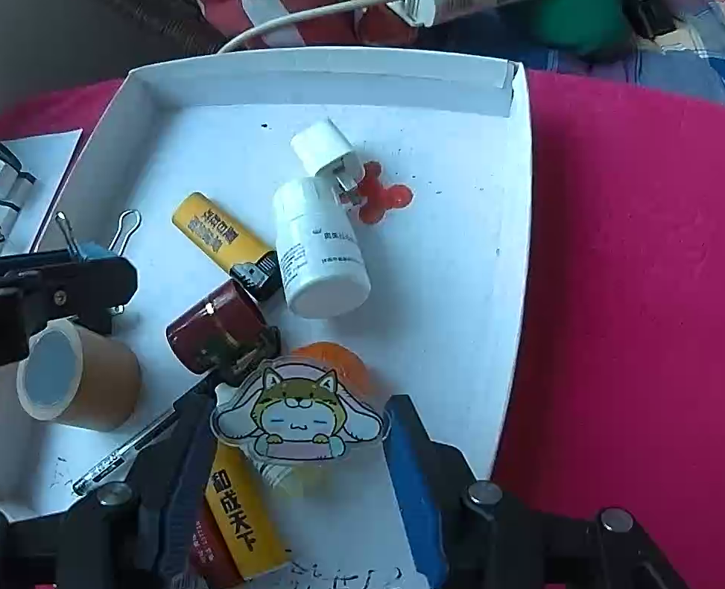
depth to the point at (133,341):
22.8 centimetres.
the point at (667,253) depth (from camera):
19.3 centimetres.
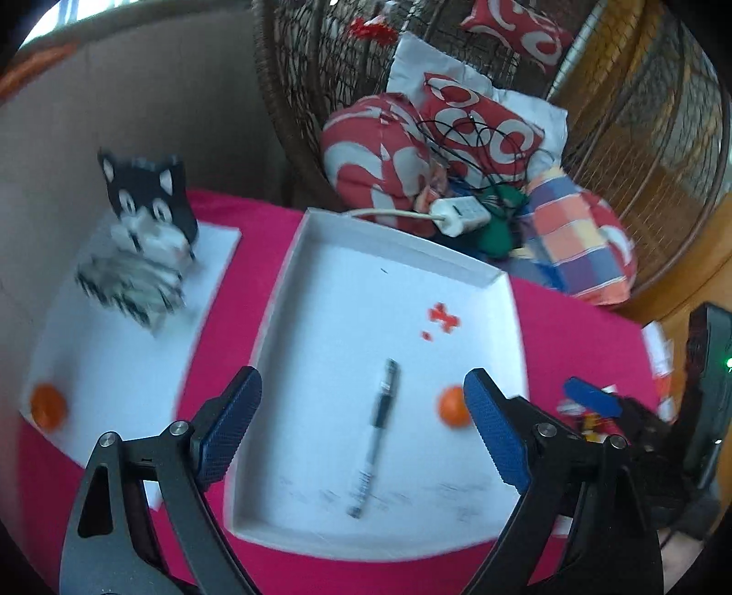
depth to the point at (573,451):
5.3 centimetres.
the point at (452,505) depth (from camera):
20.4 centimetres.
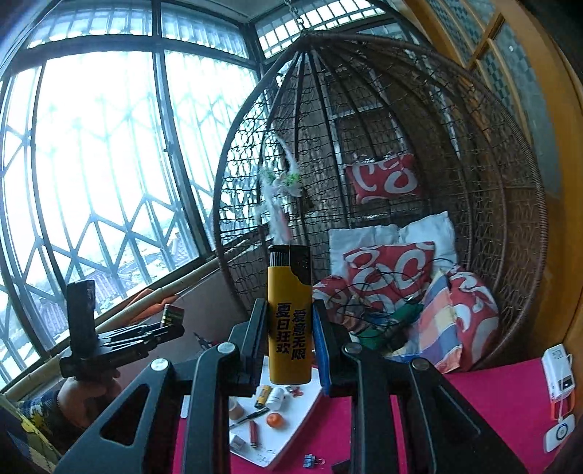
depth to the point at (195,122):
103.0 centimetres.
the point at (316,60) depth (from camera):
50.8 centimetres.
